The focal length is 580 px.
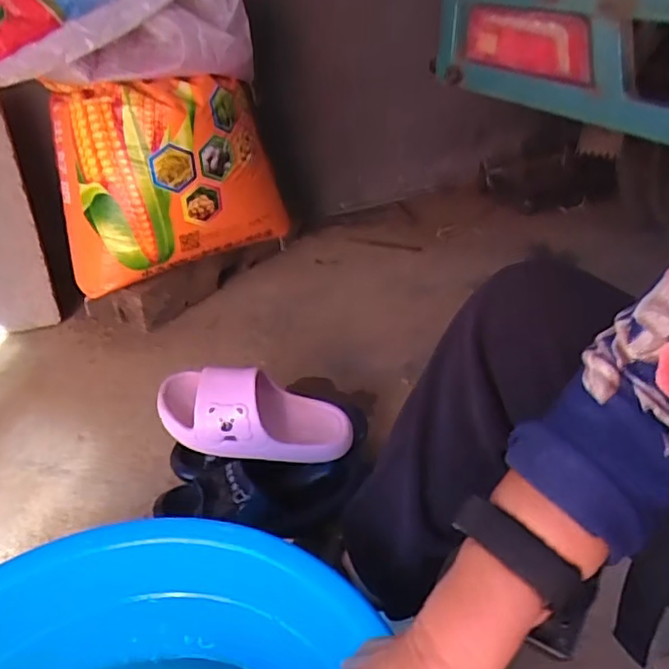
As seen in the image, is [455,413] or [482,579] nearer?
[482,579]

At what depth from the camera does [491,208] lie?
1.587 m

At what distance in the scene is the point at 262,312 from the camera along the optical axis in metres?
1.148

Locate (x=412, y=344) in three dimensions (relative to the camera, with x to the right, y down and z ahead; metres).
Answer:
(0.143, 0.019, 1.075)

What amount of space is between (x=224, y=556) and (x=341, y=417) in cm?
27.7

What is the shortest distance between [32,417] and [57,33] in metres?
0.566

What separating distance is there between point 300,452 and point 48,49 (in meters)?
0.682

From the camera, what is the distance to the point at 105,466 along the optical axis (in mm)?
842

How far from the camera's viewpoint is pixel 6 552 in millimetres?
735

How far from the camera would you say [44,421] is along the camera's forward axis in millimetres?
907

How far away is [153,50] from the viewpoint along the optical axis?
910mm

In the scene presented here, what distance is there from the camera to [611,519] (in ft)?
0.995

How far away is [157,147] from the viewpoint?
0.938 m

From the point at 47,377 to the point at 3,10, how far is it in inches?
22.04

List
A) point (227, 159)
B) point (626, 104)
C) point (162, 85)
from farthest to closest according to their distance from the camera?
point (227, 159) > point (162, 85) > point (626, 104)

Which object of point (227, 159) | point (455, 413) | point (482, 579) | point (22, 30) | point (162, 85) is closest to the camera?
point (482, 579)

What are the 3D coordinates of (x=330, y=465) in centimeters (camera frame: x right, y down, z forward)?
(-0.5, 16.7, 74.5)

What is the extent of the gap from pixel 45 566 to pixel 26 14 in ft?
2.439

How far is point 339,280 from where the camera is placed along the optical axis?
122.9cm

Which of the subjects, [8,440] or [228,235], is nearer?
[8,440]

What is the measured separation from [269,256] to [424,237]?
377 mm

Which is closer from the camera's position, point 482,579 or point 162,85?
point 482,579

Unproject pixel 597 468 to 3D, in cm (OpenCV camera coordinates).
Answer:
(13.8, 7.0, 30.7)
